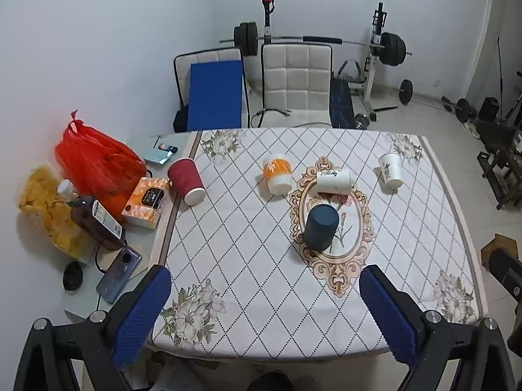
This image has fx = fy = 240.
> What is the position of the phone in inches, measured from the camera along the axes x right, y down, z forward?
[-14.4, 7.7, 19.9]
> Hey, could you tell me where the bottle sits relative to the gripper camera? Give me x, y, z in inches, with the axes defined as x right, y down, z forward.
[-15.4, 2.2, 17.8]
